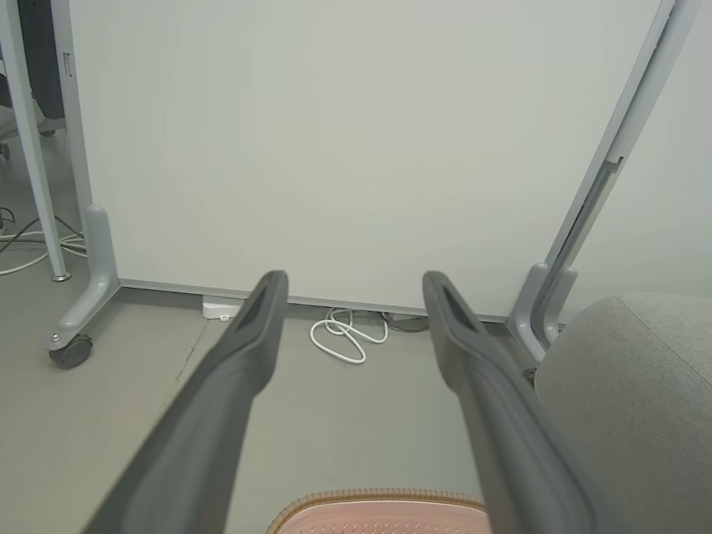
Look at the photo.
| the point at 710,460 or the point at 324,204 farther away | The point at 324,204. |
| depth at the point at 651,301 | 51.7 cm. |
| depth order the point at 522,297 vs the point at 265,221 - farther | The point at 522,297. |
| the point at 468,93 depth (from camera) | 63.0 cm. |
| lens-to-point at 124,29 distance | 56.1 cm. |
